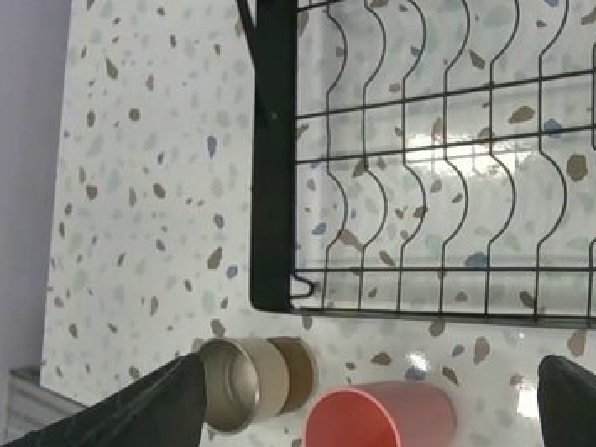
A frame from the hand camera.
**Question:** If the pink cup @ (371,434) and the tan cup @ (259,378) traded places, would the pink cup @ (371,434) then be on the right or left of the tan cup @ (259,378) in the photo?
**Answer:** Left.

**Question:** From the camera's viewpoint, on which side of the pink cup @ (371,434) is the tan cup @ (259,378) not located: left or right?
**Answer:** Right.

